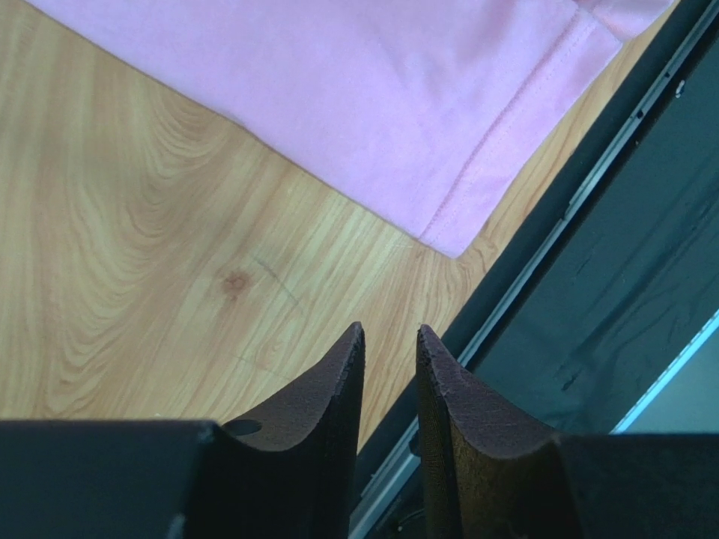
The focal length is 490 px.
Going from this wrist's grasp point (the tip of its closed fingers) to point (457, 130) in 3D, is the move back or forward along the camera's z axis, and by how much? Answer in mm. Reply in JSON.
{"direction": "forward", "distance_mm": 73}

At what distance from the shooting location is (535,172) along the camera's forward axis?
24.2cm

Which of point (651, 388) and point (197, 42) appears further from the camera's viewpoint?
point (651, 388)

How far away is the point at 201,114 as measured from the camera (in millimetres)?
217

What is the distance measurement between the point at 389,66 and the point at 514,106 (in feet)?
0.190

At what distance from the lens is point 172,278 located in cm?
24.7

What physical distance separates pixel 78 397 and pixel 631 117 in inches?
12.82

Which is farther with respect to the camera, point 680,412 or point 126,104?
point 680,412

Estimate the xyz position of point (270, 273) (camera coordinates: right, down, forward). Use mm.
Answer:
(-45, 2, 251)

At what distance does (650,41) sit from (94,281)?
0.290 meters

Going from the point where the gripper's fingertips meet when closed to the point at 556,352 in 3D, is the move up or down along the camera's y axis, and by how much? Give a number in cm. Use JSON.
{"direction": "down", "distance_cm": 3.0}

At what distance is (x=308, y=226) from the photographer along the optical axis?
0.796 ft

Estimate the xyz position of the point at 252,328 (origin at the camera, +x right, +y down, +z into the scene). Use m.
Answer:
(-0.057, 0.031, 0.263)

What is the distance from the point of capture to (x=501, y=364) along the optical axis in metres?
0.289

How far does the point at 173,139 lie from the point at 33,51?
59mm

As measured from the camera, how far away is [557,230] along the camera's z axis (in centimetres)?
25.9

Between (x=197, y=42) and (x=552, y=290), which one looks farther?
(x=552, y=290)

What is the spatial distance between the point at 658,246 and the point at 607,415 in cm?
12.0

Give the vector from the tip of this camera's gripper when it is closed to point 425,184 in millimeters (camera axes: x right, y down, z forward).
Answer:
(22, -61, 83)

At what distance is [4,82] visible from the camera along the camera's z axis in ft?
0.672

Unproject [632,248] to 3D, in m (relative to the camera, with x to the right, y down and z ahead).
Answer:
(0.154, -0.012, 0.263)

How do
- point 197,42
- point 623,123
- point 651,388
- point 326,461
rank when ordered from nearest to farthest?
point 326,461, point 197,42, point 623,123, point 651,388

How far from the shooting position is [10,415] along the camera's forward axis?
0.270 metres

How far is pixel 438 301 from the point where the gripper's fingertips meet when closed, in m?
0.124

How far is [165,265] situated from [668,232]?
268mm

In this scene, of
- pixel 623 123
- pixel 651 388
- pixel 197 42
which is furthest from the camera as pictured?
pixel 651 388

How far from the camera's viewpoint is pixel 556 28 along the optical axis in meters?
0.192
